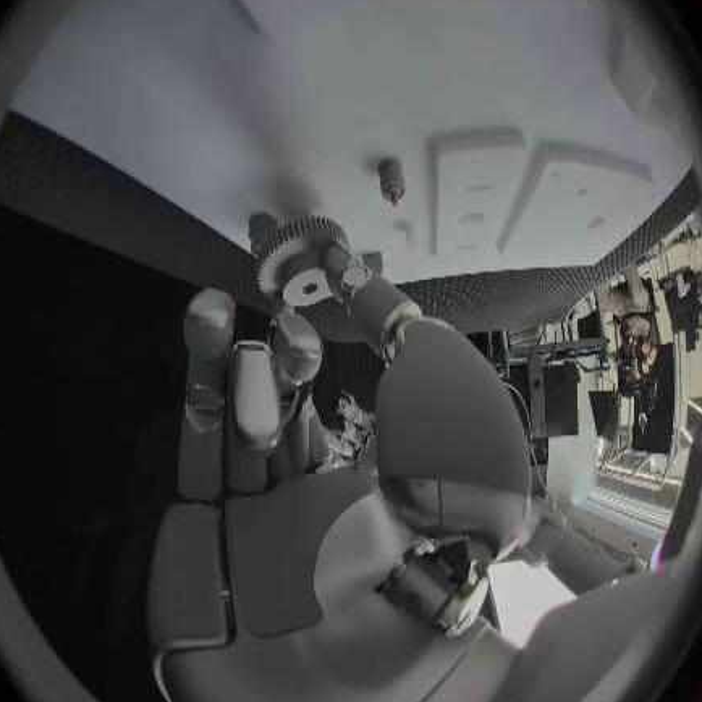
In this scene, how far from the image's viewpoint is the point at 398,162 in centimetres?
10.3

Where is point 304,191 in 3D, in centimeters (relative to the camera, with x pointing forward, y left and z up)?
(12.1, 2.8, 8.1)

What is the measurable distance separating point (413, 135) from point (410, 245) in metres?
0.076

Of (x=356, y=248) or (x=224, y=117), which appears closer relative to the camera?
(x=224, y=117)

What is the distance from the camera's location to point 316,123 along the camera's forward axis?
0.079m

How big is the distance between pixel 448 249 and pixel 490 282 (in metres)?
0.130

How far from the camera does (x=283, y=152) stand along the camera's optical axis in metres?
0.092

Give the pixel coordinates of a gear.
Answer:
(301, 257)

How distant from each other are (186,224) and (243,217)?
0.052 m

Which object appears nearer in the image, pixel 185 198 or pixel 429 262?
pixel 185 198

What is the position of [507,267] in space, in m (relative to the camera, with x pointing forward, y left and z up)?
(0.207, -0.180, 0.075)

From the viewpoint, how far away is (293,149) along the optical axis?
91 millimetres

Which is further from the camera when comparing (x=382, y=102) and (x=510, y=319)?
(x=510, y=319)

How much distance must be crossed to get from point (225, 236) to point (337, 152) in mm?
114

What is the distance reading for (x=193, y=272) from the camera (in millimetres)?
199

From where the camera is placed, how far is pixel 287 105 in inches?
2.71

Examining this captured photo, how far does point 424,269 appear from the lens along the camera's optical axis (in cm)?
22.5

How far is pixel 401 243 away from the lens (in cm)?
18.1
